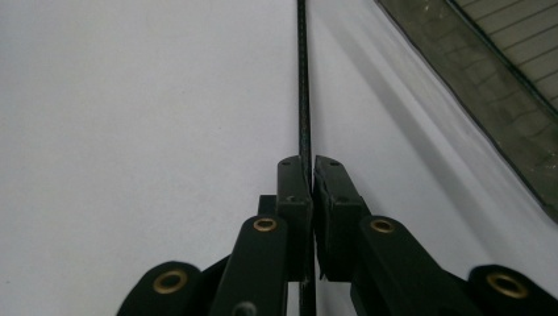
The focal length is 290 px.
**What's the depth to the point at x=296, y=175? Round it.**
about 9 centimeters

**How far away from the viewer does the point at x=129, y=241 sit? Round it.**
about 12 centimeters

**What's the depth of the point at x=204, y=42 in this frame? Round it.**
about 16 centimeters

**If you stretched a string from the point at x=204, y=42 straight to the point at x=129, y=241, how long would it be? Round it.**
about 11 centimeters

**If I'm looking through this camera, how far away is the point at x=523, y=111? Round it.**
about 10 centimeters

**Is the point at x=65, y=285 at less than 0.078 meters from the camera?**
no

